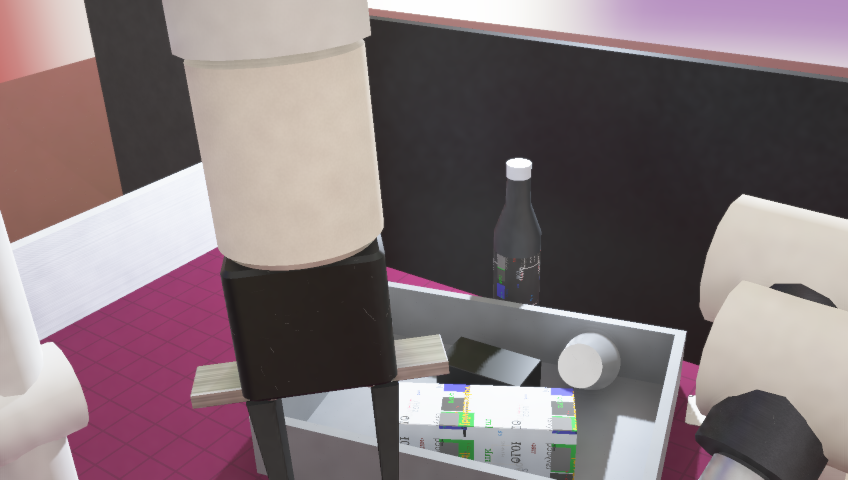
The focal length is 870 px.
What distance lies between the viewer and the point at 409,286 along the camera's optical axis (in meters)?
1.113

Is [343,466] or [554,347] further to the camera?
[554,347]

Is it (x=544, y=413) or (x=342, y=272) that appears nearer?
(x=342, y=272)

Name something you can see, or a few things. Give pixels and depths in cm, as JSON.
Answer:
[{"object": "box", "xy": [493, 425], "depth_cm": 87.0}]

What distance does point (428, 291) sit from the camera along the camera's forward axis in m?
1.100

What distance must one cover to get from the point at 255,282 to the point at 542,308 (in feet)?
2.638

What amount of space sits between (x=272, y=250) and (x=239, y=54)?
0.201 ft

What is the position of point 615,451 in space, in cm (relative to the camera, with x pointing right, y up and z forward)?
(20.4, -22.6, 93.0)

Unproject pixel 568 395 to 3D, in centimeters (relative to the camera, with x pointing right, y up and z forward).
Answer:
(15.1, -16.2, 91.0)

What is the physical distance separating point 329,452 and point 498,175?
2.266ft

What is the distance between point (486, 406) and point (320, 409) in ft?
0.710

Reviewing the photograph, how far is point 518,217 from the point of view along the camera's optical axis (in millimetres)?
1073

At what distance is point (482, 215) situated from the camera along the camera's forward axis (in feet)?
4.897

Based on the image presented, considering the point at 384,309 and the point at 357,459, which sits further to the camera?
the point at 357,459

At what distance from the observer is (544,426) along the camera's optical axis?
2.843ft

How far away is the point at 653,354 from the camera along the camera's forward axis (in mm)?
1019

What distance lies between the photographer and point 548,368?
42.04 inches

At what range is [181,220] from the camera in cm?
131.8
